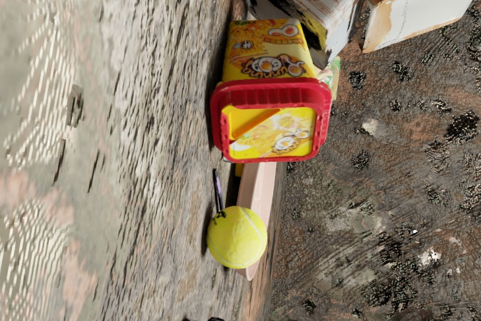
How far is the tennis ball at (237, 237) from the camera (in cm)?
64.6
